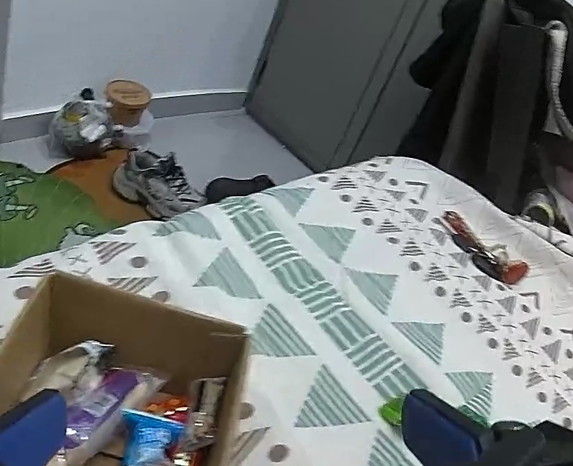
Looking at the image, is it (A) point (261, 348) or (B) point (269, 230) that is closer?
(A) point (261, 348)

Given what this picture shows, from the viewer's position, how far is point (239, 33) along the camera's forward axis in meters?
1.653

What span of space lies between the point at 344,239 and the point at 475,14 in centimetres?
62.1

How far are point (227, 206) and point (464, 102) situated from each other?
0.542 meters

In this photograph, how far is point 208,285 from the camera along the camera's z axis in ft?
1.632

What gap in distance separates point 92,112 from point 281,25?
77.5 centimetres

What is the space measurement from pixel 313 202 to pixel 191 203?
0.617 metres

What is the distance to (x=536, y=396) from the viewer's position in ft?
1.758

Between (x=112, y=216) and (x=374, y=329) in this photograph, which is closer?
(x=374, y=329)

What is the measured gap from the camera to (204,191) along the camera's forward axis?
143.5 centimetres

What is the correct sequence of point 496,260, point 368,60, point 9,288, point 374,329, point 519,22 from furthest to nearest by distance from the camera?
point 368,60 > point 519,22 > point 496,260 > point 374,329 > point 9,288

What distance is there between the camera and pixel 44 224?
3.581 feet

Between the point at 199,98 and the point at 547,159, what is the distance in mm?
1170

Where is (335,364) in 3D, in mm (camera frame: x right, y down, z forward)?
(49, 126, 484)

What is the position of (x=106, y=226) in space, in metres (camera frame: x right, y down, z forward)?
(-0.422, -0.018, 1.151)

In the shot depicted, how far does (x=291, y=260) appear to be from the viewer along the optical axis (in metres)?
0.578

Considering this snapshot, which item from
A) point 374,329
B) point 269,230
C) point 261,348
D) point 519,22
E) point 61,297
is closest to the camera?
point 61,297

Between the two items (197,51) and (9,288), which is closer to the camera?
(9,288)

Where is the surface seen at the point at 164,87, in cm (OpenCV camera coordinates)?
(-38.9, -48.0, 159.1)

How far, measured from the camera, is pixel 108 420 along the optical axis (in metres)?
0.312

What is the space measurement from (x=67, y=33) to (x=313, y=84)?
812 millimetres

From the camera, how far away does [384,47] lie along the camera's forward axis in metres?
1.450

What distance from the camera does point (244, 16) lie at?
5.289 feet
